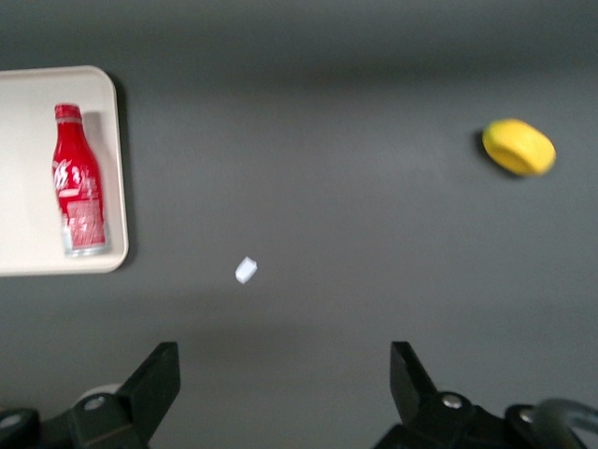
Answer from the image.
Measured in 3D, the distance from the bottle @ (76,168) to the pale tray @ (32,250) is 14.1cm.
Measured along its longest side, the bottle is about 18.8cm.
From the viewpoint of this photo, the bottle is 43.9cm away.
